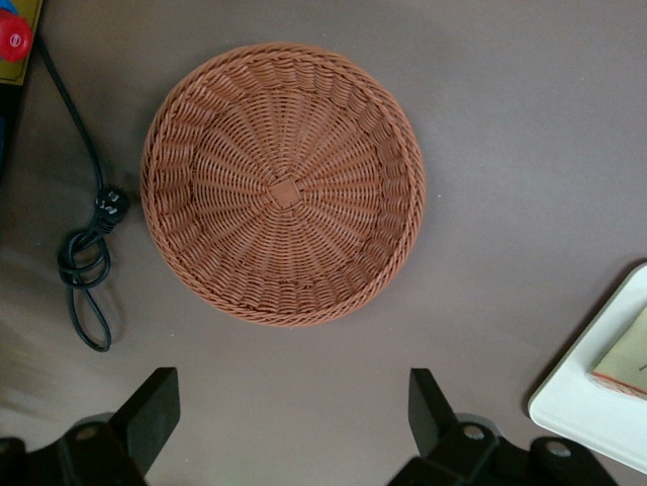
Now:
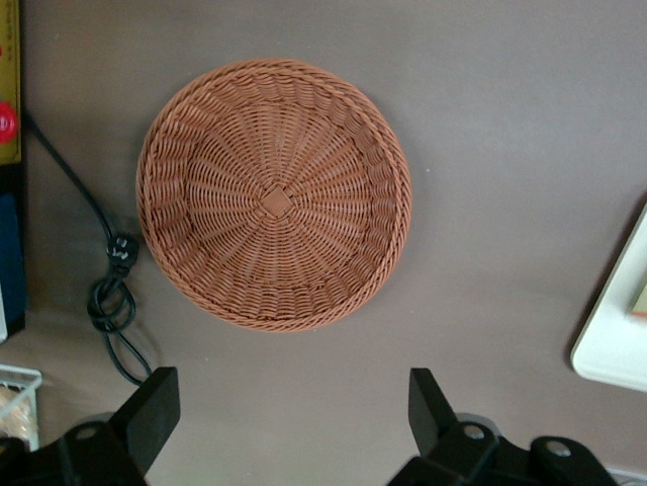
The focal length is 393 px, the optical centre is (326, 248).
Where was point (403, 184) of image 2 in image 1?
[417, 204]
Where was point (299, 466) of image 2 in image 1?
[241, 461]
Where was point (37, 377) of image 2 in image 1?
out of view
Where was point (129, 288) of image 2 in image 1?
[108, 245]
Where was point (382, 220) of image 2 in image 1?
[386, 234]
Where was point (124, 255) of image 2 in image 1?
[113, 210]
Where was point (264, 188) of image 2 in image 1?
[276, 176]
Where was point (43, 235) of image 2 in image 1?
[27, 169]
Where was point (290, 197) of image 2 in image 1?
[300, 191]
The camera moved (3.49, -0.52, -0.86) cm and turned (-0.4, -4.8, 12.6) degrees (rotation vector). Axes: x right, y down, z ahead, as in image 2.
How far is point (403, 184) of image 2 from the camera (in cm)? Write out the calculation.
Match in image 1: (417, 204)
Lens distortion: small
With the camera's turn undone = (417, 204) rotated by (0.4, 4.8, -12.6) degrees = (440, 177)
Shift in x = 440 - 403 = 37 px
Pixels from centre = 440 - 326 = 114 px
Depth = (focal length × move right - pixels from centre × move ahead) / shift = (393 × 3.49 - 114 × (-0.86)) / 37 = (1371.57 - (-98.04)) / 37 = 1469.61 / 37 = 39.7 cm
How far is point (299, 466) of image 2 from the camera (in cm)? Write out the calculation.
Match in image 1: (241, 461)
Lens distortion: small
With the camera's turn undone = (241, 461) rotated by (0.4, 4.8, -12.6) degrees = (322, 465)
Shift in x = 322 - 299 = 23 px
Pixels from centre = 322 - 326 = -4 px
Depth = (focal length × move right - pixels from centre × move ahead) / shift = (393 × 3.49 - (-4) × (-0.86)) / 23 = (1371.57 - 3.44) / 23 = 1368.13 / 23 = 59.5 cm
